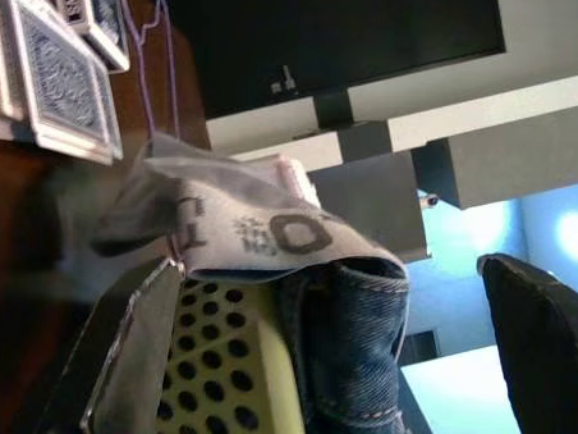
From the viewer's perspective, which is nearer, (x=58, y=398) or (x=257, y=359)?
(x=58, y=398)

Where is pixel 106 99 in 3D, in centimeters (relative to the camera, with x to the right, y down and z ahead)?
(-12.1, -7.9, 35.1)

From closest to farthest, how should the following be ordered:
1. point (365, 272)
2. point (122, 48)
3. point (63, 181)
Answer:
1. point (365, 272)
2. point (63, 181)
3. point (122, 48)

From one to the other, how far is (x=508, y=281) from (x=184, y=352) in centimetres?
12.4

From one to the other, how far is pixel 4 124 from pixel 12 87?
0.059 ft

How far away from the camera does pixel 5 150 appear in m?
0.241

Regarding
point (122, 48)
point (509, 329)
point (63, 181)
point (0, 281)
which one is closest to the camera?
point (509, 329)

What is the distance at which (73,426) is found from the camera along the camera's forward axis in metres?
0.067

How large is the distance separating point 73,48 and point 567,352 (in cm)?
30.4

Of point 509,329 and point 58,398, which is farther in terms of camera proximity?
point 509,329

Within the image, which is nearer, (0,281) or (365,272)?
(365,272)

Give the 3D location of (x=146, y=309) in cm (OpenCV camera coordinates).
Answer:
(-2.4, 1.6, 9.1)

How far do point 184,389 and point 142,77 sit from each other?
0.397 metres

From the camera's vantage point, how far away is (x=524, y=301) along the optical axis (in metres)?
0.093

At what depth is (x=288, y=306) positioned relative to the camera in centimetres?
17.0

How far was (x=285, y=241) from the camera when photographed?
0.534 feet

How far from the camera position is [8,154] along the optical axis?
243 millimetres

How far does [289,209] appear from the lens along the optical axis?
0.584ft

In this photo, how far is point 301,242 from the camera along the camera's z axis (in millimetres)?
162

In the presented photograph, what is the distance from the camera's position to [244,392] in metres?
0.172

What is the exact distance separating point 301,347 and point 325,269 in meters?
0.028

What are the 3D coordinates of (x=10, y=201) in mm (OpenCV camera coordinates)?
(-123, -7, 235)
